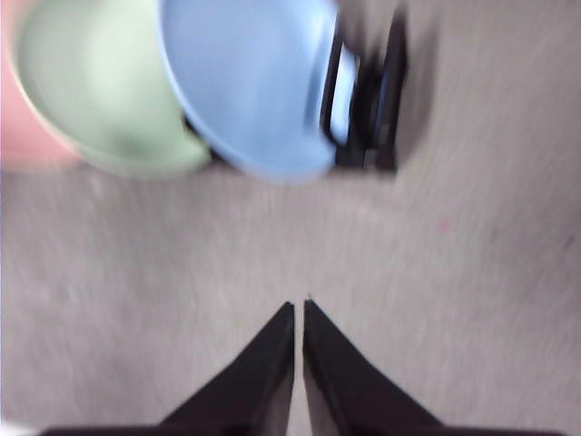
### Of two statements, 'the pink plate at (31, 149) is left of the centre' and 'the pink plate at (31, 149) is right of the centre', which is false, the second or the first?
the second

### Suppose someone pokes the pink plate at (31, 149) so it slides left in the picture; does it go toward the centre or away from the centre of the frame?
away from the centre

